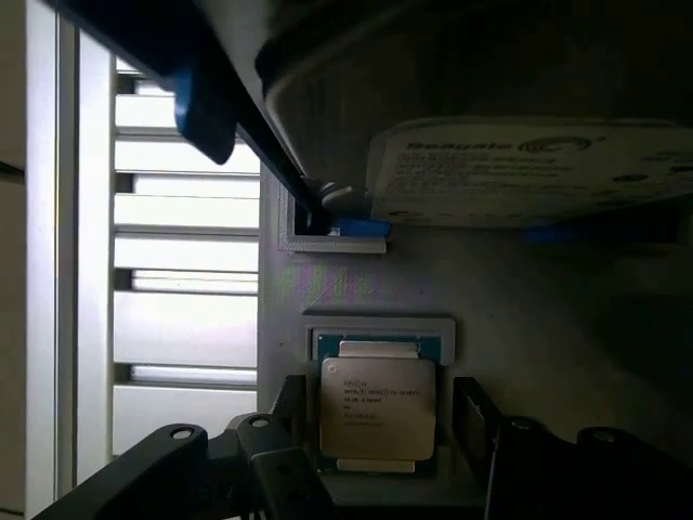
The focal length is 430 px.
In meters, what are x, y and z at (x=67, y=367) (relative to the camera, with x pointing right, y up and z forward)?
(-0.115, -0.042, 0.174)

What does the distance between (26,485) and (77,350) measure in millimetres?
60

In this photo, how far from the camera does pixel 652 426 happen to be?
6.37 inches

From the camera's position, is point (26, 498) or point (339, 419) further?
point (26, 498)

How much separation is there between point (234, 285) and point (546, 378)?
128mm

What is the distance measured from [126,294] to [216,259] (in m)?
0.040

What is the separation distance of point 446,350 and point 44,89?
7.33 inches

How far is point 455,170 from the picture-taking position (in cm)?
6.7

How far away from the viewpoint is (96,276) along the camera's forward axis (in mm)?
173

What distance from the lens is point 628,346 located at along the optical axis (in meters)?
0.161

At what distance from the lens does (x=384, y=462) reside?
0.152m

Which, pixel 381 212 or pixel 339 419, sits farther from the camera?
pixel 339 419

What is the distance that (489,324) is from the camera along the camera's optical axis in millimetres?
163

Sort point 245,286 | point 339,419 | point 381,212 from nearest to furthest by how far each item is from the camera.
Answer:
1. point 381,212
2. point 339,419
3. point 245,286

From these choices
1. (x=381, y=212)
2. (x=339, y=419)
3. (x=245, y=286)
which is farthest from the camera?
(x=245, y=286)

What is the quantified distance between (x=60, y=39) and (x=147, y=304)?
4.39 inches

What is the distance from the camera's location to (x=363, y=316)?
155 millimetres

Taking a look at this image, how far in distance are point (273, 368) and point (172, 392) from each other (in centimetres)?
4.6

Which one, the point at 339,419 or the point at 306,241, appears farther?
the point at 339,419

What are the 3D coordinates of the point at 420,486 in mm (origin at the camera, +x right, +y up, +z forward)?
(27, -82, 155)

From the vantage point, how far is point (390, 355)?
15.1 centimetres

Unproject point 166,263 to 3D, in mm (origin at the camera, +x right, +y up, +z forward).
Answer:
(-73, 0, 174)

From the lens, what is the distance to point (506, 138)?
50 millimetres
